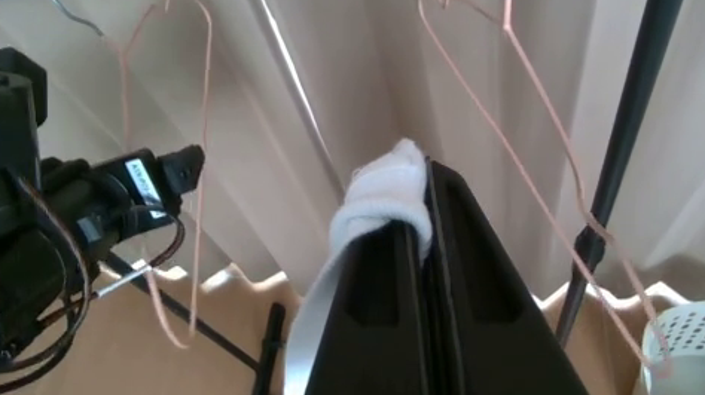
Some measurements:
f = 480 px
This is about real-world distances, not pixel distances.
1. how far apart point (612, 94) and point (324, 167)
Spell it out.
fifty-one centimetres
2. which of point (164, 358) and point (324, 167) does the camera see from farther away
point (164, 358)
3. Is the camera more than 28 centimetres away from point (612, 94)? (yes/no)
yes
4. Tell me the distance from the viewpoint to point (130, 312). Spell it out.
one hundred seventy centimetres
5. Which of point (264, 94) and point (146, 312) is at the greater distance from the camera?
point (146, 312)
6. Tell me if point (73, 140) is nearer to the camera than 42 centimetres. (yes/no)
no
